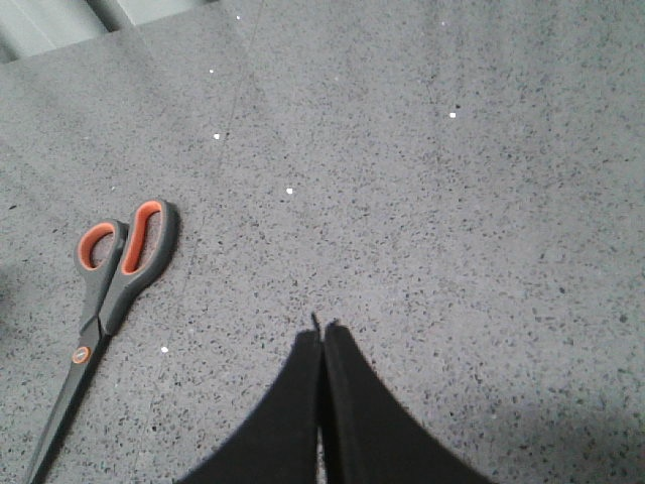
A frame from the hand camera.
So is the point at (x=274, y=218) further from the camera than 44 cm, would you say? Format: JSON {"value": false}
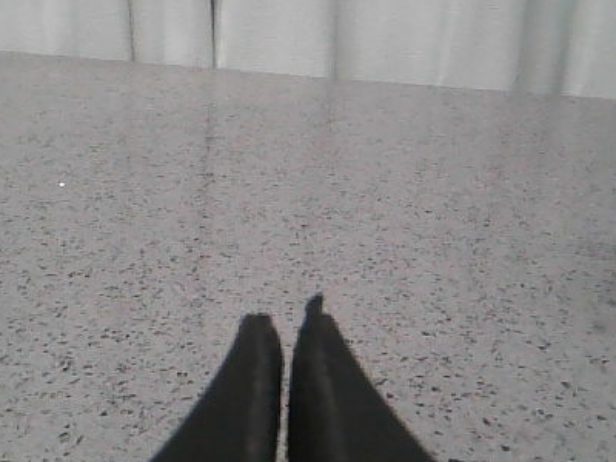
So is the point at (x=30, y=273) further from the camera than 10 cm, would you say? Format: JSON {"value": true}
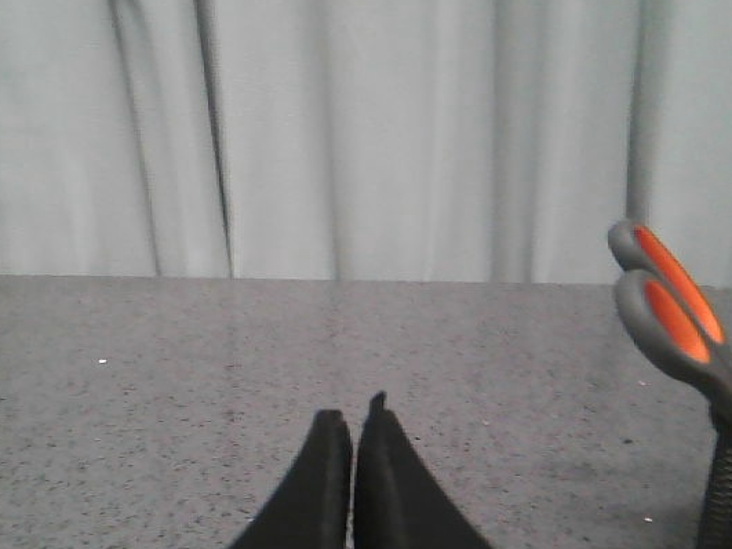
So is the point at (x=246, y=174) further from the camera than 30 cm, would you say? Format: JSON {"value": true}
